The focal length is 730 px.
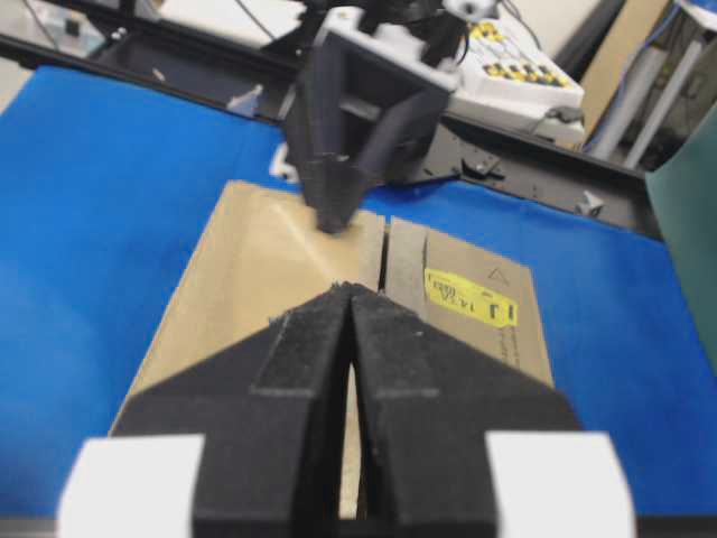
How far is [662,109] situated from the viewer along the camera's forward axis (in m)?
2.64

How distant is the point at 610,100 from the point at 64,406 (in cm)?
274.9

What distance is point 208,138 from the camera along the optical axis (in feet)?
2.35

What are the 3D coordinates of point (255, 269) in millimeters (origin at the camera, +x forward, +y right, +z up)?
(397, -53, 5)

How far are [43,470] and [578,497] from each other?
1.217ft

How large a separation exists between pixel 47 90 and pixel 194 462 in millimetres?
711

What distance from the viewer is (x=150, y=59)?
84.3 centimetres

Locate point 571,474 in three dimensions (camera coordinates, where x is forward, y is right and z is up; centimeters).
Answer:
(7.9, 2.4, -2.1)

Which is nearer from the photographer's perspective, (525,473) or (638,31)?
(525,473)

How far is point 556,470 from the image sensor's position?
0.261 ft

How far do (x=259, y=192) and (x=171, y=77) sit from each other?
1.394 feet

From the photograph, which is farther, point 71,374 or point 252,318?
point 71,374

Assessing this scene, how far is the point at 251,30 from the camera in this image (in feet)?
3.36

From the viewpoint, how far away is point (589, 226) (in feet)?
2.62

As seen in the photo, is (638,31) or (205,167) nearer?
(205,167)

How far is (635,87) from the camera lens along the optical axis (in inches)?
109.99

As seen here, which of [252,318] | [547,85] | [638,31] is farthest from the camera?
[638,31]

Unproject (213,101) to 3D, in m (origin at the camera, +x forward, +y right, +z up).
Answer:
(0.774, -0.149, 0.188)

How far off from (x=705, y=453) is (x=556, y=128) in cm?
74.3

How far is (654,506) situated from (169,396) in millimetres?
484

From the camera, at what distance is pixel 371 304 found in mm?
145

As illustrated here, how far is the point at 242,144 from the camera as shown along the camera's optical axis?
726mm

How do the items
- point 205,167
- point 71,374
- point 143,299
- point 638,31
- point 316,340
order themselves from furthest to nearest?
point 638,31 → point 205,167 → point 143,299 → point 71,374 → point 316,340
